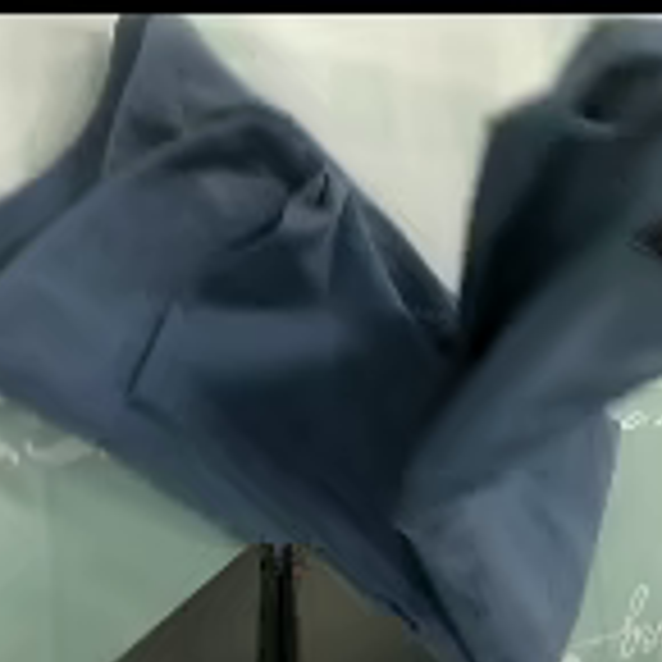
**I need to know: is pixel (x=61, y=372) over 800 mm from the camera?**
no

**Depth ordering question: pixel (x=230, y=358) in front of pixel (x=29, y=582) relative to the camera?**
no

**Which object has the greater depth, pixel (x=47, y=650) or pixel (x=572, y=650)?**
The farther one is pixel (x=572, y=650).

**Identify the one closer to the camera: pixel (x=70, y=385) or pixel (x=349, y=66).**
Going with pixel (x=70, y=385).

